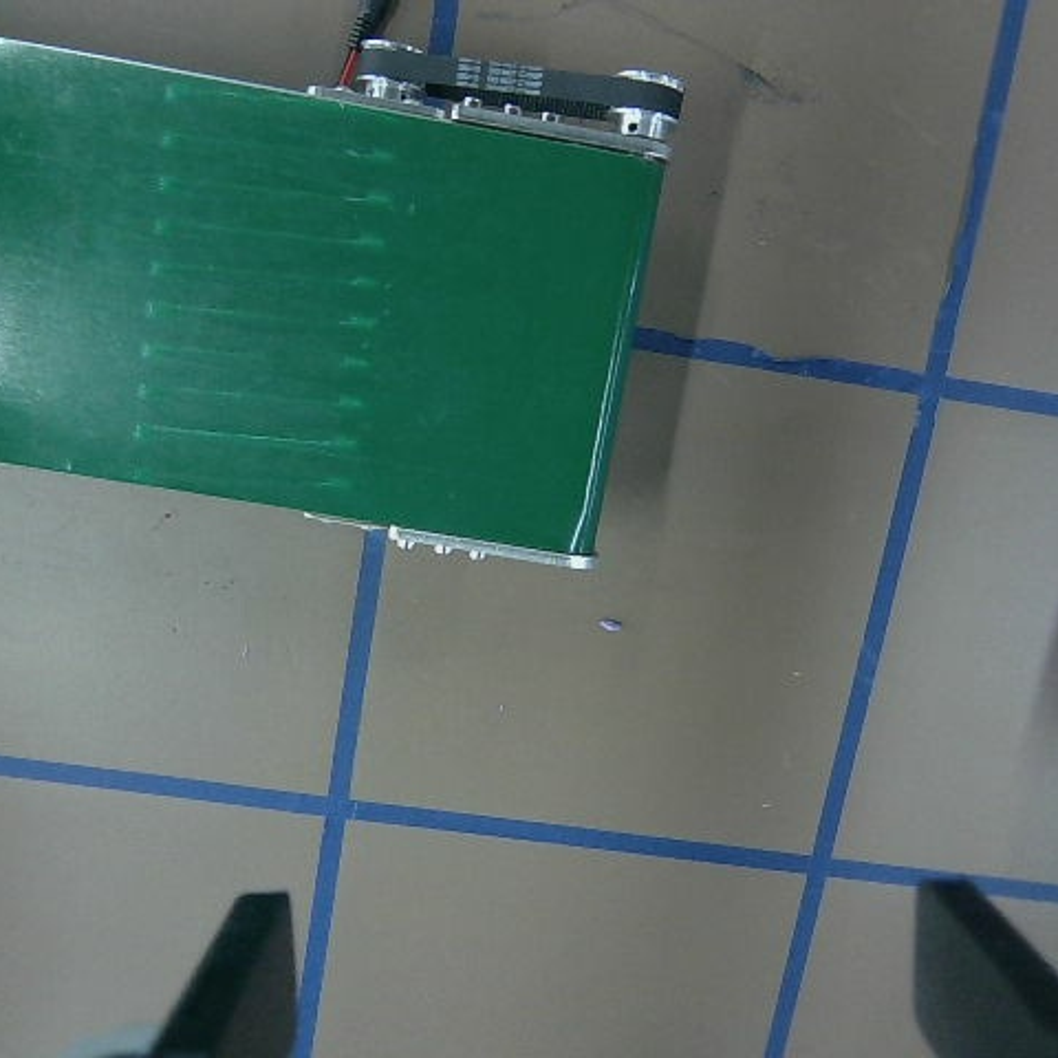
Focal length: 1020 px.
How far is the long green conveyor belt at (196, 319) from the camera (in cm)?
36.5
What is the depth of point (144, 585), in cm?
46.1
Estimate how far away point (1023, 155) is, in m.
0.445
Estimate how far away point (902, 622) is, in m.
0.484
